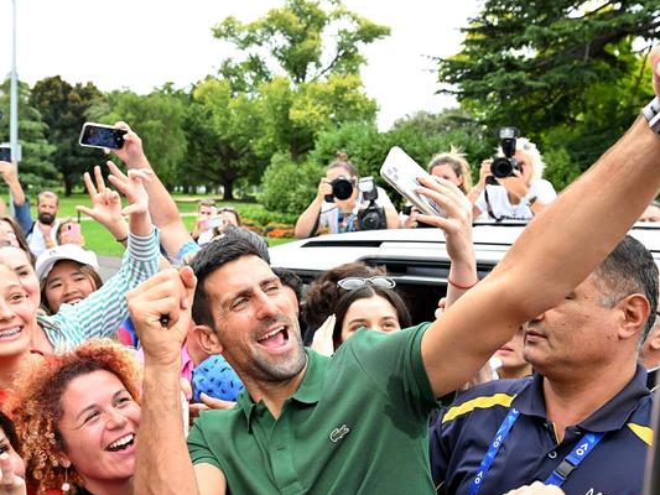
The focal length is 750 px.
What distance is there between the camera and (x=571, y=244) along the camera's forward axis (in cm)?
149

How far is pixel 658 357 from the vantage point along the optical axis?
2639 millimetres

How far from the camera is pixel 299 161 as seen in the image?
46838 millimetres

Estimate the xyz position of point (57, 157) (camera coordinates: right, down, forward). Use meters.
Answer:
(-22.00, -7.25, 61.55)

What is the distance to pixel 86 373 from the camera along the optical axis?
8.03ft

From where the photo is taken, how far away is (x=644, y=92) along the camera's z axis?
24.7m

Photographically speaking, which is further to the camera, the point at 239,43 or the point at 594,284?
the point at 239,43

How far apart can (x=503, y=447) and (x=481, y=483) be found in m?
0.12

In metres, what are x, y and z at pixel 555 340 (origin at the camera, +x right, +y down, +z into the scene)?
(0.65, 0.27, 2.15)

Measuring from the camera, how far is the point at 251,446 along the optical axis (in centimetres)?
196

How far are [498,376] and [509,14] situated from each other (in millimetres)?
22130

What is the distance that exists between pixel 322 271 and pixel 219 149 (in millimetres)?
66413

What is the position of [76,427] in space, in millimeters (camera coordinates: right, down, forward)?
(-784, 557, 2341)

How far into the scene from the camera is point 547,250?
1.52 metres

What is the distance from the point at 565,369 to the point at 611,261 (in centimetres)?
35

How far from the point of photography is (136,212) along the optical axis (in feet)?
11.1

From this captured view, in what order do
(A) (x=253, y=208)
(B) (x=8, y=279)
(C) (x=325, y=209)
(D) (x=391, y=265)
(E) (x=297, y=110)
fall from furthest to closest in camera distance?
(E) (x=297, y=110) > (A) (x=253, y=208) > (C) (x=325, y=209) > (D) (x=391, y=265) > (B) (x=8, y=279)

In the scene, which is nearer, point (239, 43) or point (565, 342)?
point (565, 342)

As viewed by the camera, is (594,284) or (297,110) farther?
(297,110)

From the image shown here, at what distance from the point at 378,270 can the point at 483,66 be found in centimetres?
2027

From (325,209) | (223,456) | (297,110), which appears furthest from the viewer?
(297,110)

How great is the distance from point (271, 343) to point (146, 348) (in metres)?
0.51

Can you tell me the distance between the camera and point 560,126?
23.8 meters
